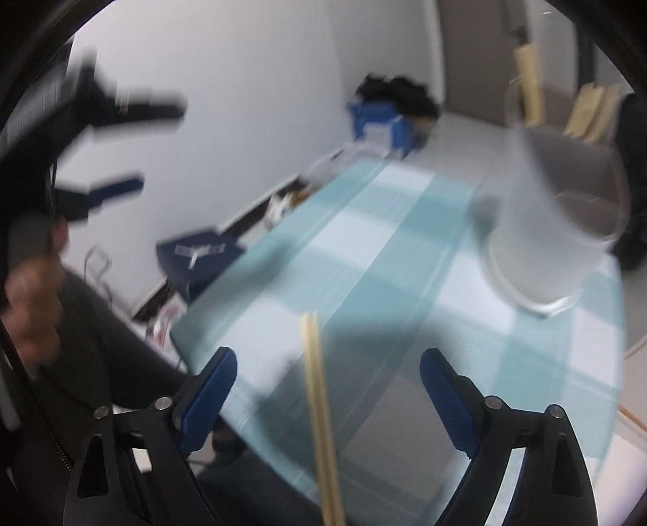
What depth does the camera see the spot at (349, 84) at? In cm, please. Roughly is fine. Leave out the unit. 101
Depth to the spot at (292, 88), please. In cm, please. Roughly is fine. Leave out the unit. 82
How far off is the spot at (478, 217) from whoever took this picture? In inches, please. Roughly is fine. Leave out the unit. 10
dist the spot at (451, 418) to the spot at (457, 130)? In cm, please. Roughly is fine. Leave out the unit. 206
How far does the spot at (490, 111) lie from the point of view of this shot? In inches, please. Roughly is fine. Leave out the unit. 60
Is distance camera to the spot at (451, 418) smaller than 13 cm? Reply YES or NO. YES
